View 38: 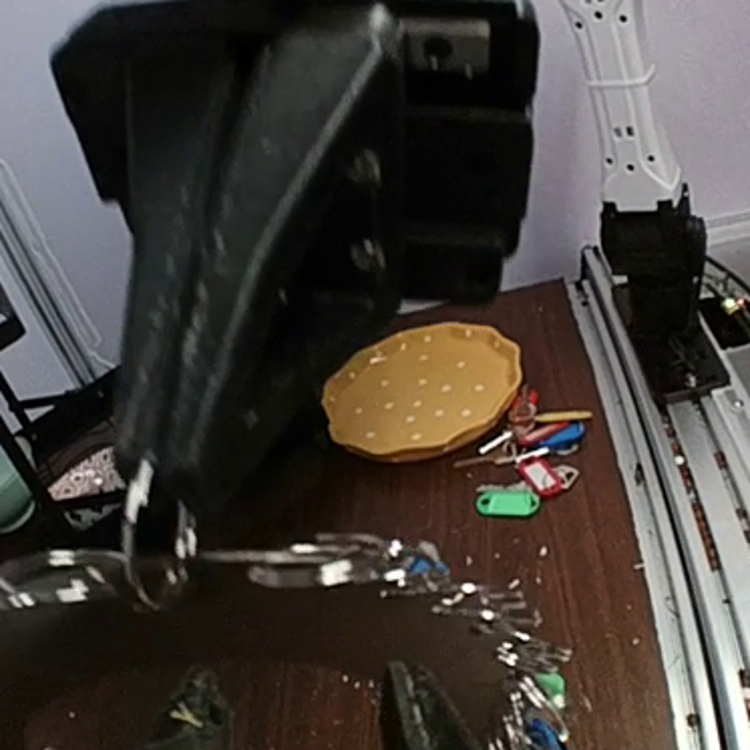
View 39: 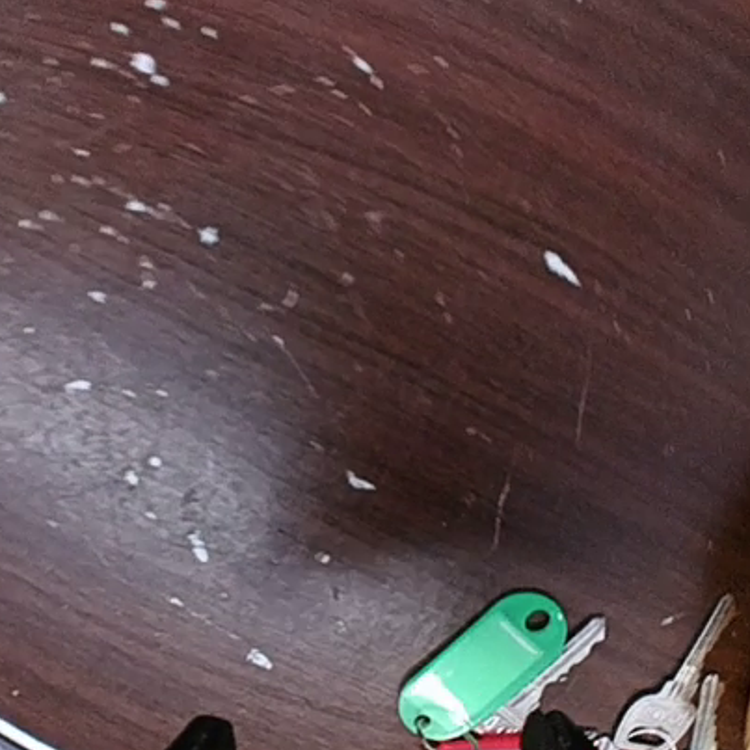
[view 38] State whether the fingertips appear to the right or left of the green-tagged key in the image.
left

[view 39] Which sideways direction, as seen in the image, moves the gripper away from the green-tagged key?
left

